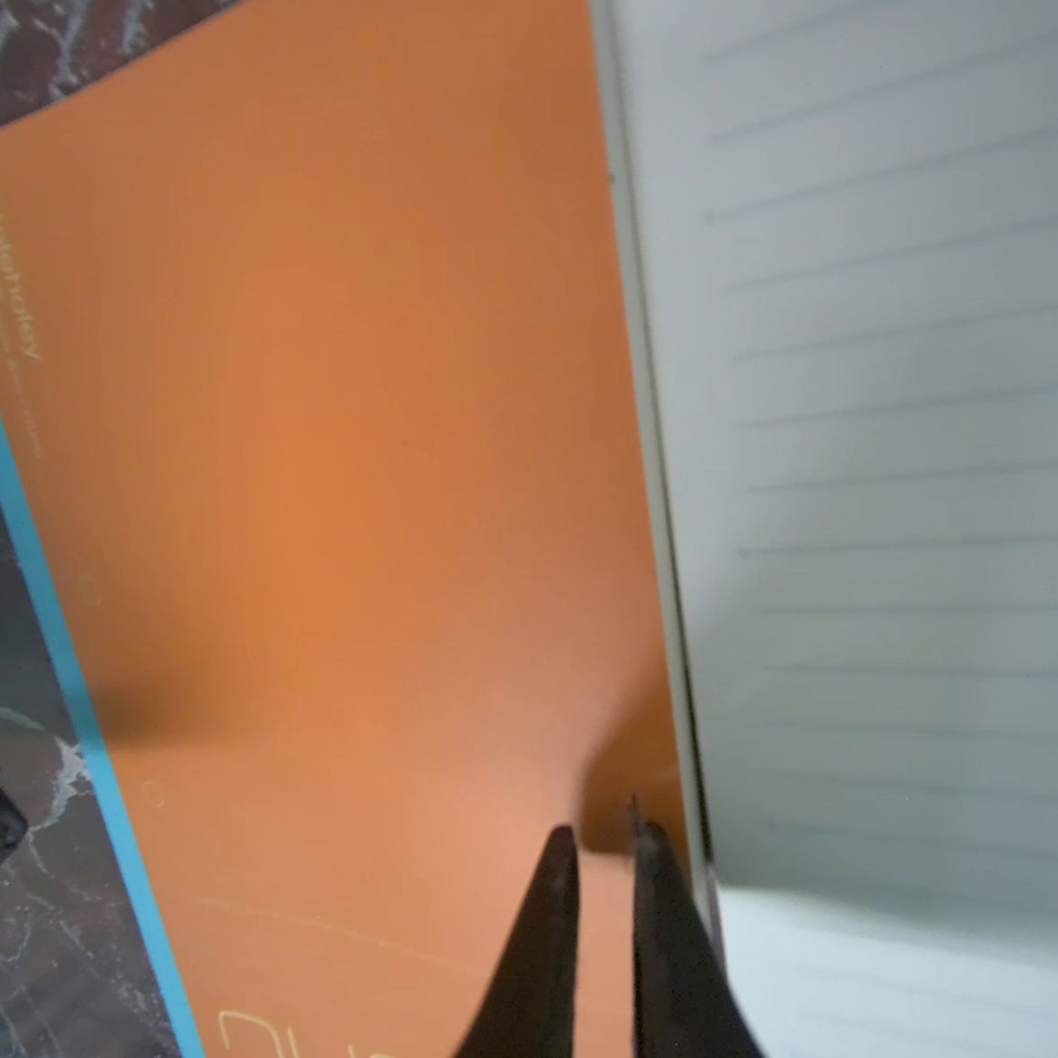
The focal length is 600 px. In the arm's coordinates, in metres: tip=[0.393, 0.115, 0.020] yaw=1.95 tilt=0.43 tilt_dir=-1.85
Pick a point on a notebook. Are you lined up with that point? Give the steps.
Notebook: pixel (991, 353)
Where the gripper would land: (619, 831)
Error right in the image ≈ 0.044 m
Error up in the image ≈ 0.072 m
Image right, in the arm's axes = (cos(yaw), sin(yaw)) = (cos(1.95), sin(1.95)) = (-0.370, 0.929)
Image up, in the arm's axes = (-sin(yaw), cos(yaw)) = (-0.929, -0.370)
Move = error right * image right + error up * image up = 0.044 * (-0.370, 0.929) + 0.072 * (-0.929, -0.370) = (-0.083, 0.014) m
Target = tip + move = (0.393, 0.115) + (-0.083, 0.014) = (0.310, 0.129) m
Distance to move = sqrt((-0.083)^2 + 0.014^2) = 0.084 m
Lined up (within 0.02 m)? 0.084 >= 0.02, so no
